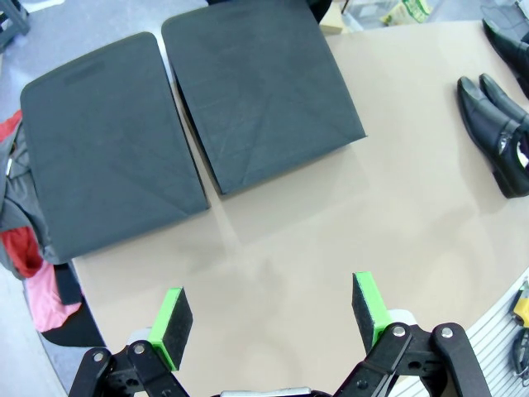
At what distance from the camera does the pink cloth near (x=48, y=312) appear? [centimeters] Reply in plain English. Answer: Estimated at 73.5 centimetres.
